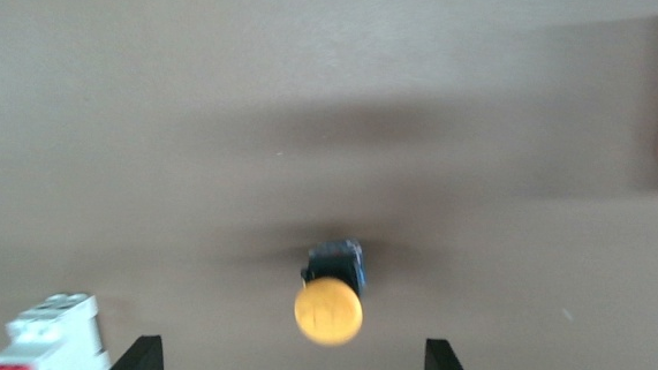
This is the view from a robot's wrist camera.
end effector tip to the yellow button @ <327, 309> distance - 4 inches
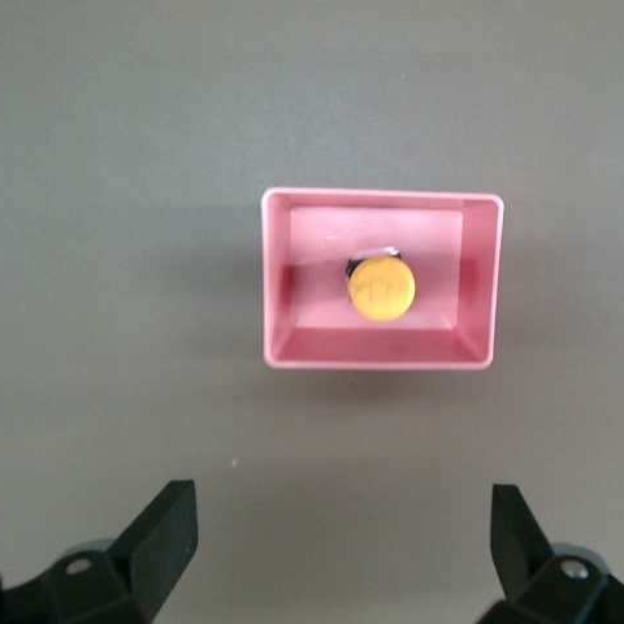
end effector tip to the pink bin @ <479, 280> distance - 8 inches
